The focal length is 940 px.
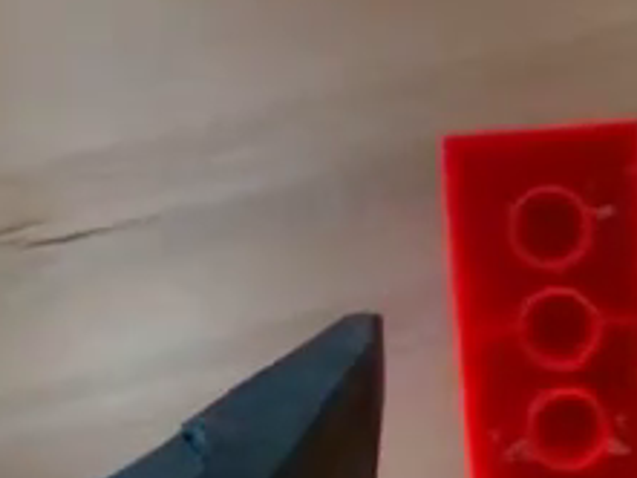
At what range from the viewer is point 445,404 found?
17.8 cm

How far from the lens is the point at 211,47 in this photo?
7.20 inches

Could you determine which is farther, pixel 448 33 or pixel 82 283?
pixel 82 283

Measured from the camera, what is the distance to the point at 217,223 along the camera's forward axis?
0.186m

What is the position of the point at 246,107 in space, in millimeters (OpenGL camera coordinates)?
(-13, 25, -182)

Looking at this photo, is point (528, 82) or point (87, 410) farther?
point (87, 410)

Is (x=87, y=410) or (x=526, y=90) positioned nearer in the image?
(x=526, y=90)

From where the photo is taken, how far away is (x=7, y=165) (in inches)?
7.61

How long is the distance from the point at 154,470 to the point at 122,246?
0.121m

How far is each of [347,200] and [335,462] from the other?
0.100 m

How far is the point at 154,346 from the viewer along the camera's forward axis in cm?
18.8

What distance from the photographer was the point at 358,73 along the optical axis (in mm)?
177

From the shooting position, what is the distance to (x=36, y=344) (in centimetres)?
19.5

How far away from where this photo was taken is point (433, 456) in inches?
7.13

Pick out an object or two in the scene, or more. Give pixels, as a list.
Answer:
- flat red block (551, 329)

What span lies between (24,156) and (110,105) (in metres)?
0.020

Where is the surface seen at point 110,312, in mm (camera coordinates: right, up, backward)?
(-39, -14, -190)

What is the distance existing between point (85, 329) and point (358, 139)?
64 millimetres
